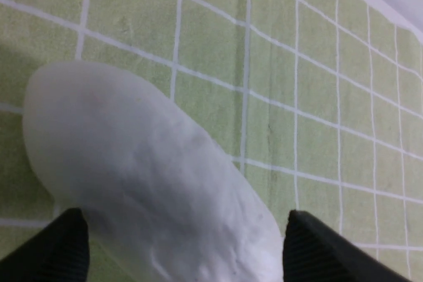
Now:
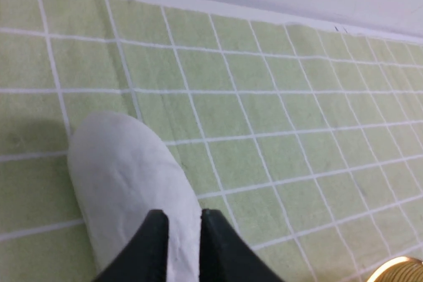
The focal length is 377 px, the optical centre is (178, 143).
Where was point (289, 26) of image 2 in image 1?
[399, 28]
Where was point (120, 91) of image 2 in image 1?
[235, 21]
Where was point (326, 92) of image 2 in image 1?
[409, 112]
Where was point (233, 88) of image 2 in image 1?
[335, 68]
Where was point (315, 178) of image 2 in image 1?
[375, 194]
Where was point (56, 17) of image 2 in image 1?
out of view
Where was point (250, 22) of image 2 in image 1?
[370, 7]
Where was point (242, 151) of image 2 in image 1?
[323, 138]
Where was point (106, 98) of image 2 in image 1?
[221, 23]
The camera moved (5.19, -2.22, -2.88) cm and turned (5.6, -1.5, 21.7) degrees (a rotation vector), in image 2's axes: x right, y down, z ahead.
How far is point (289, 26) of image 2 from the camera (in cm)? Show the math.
Same point in image 1: (399, 28)
Lens distortion: small
With the camera's turn undone = (399, 28) rotated by (-5.6, 1.5, -21.7) degrees = (354, -8)
Shift in x = 354 − 289 = 65 px
Pixels from centre = 354 − 178 = 176 px
Depth = (focal length × move right − pixels from centre × move ahead) ÷ shift = (377 × 5.19 − 176 × (-2.88)) ÷ 65 = (1956.63 − (-506.88)) ÷ 65 = 2463.51 ÷ 65 = 37.9 cm
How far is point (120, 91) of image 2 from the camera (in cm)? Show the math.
Same point in image 1: (235, 21)
Lens distortion: small
With the camera's turn undone = (235, 21) rotated by (-5.6, 1.5, -21.7) degrees = (202, 46)
Shift in x = 202 − 120 = 82 px
Pixels from centre = 202 − 178 = 24 px
Depth = (focal length × move right − pixels from centre × move ahead) ÷ shift = (377 × 5.19 − 24 × (-2.88)) ÷ 82 = (1956.63 − (-69.12)) ÷ 82 = 2025.75 ÷ 82 = 24.7 cm
